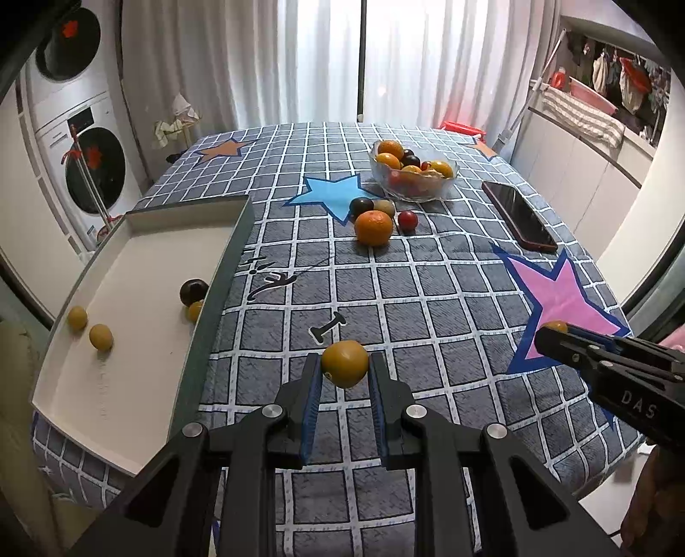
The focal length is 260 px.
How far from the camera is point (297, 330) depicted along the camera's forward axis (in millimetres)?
207

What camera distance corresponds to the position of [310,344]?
0.199m

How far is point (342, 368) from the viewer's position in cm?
11.0

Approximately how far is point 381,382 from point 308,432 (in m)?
0.034

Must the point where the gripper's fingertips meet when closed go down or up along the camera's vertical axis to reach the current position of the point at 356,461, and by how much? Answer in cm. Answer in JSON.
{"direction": "down", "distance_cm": 7.3}

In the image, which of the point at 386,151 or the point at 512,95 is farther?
the point at 512,95

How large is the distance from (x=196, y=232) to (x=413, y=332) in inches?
10.66

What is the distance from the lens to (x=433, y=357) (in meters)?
0.194

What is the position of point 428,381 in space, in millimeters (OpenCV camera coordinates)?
(61, 65, 181)

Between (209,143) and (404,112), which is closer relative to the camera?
(209,143)

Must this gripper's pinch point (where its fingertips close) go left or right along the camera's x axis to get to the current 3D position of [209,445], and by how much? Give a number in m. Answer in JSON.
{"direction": "left", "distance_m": 0.041}

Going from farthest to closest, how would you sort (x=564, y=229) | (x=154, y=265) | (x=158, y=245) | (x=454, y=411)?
(x=564, y=229) → (x=158, y=245) → (x=154, y=265) → (x=454, y=411)

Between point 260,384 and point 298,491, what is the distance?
0.264ft

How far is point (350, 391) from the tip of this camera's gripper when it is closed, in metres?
0.057

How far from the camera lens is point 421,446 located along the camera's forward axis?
6.6 cm

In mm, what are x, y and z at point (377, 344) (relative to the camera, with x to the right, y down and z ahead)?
(25, 39, 200)

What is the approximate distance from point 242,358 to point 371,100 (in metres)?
1.638

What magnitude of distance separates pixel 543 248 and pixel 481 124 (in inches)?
68.56

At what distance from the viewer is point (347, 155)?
1.397 feet

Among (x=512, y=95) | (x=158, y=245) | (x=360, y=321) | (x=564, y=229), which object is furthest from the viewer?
(x=512, y=95)

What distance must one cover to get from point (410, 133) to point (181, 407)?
2.188ft

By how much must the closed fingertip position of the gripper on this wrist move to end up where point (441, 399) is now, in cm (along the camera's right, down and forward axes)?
(7.0, 4.2, 4.0)

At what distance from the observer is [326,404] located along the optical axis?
0.557ft

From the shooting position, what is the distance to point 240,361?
18.5 cm

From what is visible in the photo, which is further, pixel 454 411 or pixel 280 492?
pixel 454 411

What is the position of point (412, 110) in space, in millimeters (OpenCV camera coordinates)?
(420, -1134, 1324)

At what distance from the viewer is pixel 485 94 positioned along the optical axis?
121.9 cm
